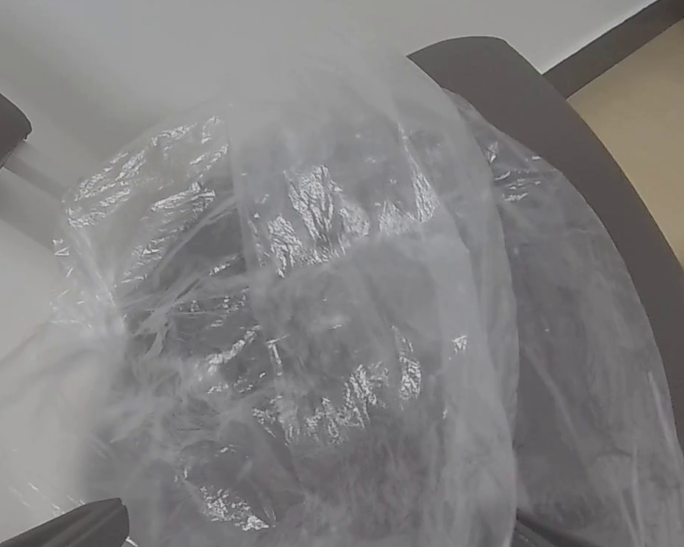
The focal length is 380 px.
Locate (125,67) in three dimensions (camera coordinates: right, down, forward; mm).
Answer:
(-298, -306, 465)

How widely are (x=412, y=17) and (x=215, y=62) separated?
321mm

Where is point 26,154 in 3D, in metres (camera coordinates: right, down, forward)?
(-0.303, -0.128, 0.295)

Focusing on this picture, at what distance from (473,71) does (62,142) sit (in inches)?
21.43

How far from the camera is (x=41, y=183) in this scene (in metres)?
0.307

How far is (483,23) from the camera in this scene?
2.008 feet

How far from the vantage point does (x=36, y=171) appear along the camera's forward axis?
0.303m

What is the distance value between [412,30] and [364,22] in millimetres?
87

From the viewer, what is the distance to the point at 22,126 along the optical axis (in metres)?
0.285

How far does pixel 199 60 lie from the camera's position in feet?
1.648

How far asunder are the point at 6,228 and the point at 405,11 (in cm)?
62.6

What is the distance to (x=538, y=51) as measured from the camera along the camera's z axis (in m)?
0.678

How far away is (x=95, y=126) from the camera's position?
49.2cm

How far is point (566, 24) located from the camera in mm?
654

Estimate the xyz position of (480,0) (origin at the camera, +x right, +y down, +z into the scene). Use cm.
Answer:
(24.7, -47.5, 58.2)

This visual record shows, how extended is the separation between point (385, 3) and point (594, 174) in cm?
54.7

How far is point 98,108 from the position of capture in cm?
48.0
